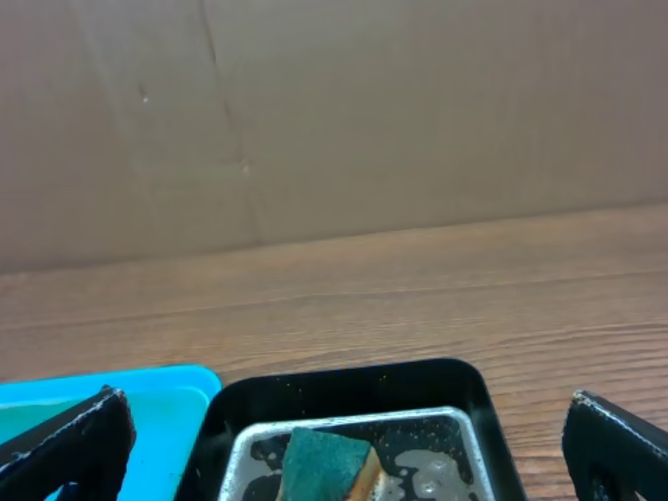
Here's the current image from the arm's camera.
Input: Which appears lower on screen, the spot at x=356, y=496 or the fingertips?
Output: The spot at x=356, y=496.
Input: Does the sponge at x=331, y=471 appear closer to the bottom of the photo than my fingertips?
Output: Yes.
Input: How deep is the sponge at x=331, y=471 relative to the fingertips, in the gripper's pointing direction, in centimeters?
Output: 11.1cm forward.
